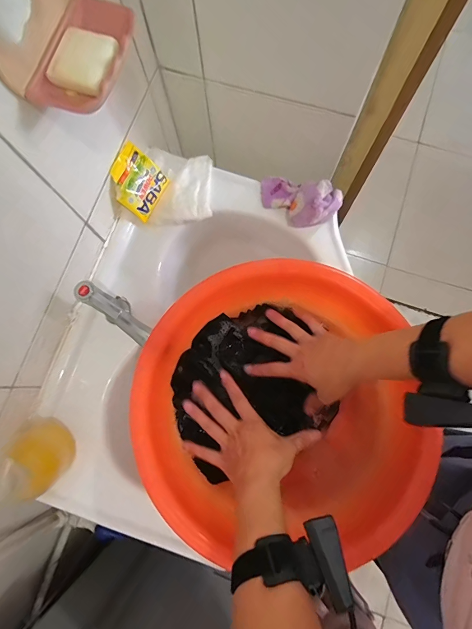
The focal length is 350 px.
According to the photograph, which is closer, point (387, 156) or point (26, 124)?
point (26, 124)

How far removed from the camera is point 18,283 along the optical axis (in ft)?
1.43

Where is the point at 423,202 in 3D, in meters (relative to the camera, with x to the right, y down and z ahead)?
(0.832, -0.497, 1.539)

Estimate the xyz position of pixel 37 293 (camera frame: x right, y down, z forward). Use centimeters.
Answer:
(-26.6, -2.8, 46.3)

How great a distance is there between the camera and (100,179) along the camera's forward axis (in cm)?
50.9

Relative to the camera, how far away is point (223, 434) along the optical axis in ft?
1.44

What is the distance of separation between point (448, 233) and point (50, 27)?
5.467ft

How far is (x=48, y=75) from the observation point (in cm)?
34.4

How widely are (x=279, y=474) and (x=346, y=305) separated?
231 millimetres

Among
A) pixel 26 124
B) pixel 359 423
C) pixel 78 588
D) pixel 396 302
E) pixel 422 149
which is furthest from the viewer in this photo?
pixel 422 149

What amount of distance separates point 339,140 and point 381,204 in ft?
3.87

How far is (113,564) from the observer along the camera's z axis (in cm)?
72.9

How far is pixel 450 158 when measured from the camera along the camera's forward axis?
1.38m

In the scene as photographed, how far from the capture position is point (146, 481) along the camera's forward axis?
0.40m

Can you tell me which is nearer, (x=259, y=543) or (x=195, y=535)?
(x=259, y=543)

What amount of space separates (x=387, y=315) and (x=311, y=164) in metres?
0.38

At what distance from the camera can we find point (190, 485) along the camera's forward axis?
43.4 centimetres

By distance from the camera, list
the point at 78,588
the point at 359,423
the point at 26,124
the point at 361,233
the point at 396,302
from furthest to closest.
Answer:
the point at 361,233 → the point at 396,302 → the point at 78,588 → the point at 359,423 → the point at 26,124

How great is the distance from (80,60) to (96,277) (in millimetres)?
301

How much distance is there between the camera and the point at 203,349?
51.0 centimetres

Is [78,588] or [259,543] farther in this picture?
[78,588]

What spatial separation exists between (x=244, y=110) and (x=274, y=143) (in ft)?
0.27

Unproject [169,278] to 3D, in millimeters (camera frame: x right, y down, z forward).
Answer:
(-114, -63, 595)
